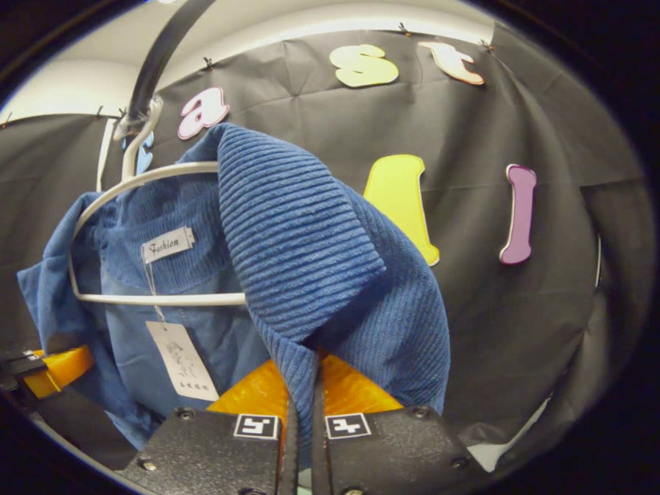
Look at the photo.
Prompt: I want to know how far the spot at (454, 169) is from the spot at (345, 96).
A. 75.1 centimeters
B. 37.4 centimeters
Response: B

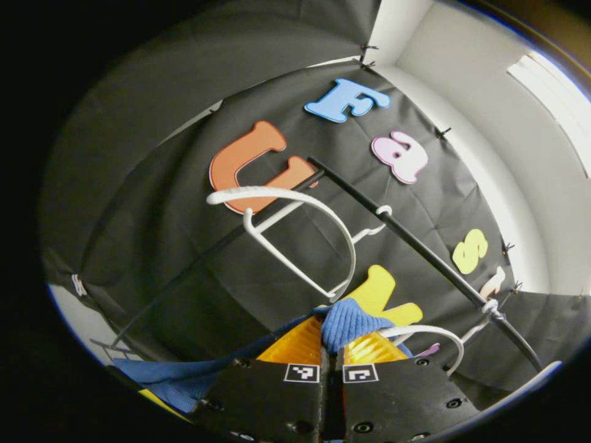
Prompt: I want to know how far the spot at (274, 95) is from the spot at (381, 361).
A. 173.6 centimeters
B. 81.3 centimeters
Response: B

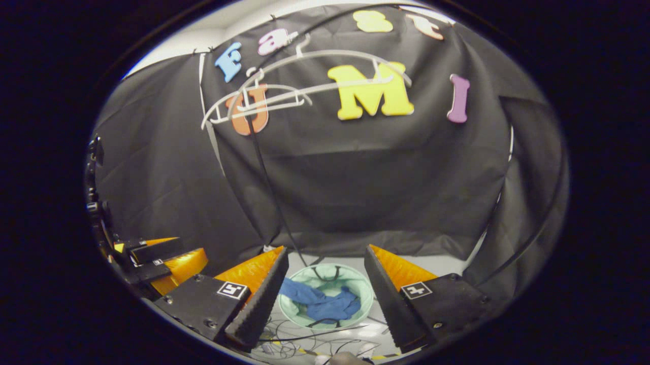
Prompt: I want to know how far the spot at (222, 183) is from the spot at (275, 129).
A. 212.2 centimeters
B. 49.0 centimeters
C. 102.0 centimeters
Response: B

